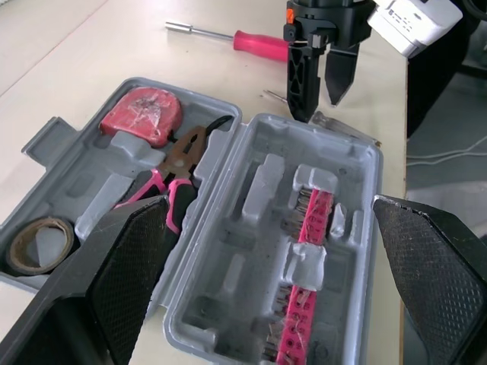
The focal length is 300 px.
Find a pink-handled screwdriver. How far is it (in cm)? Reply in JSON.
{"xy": [251, 39], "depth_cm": 34.9}
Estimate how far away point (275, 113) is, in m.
0.307
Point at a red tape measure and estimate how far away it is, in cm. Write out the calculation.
Location: (145, 111)
Opposite edges: (114, 107), (180, 123)
Apparent size = sqrt((180 - 114)**2 + (123 - 107)**2) = 68 px
Physical size ~ 6.1 cm
Distance from the camera = focal length * physical size / apparent size = 300 * 6.1 / 68 = 26.9 cm
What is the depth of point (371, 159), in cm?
25.9
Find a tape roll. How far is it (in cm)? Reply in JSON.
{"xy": [35, 244], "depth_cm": 20.8}
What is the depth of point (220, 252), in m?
0.211
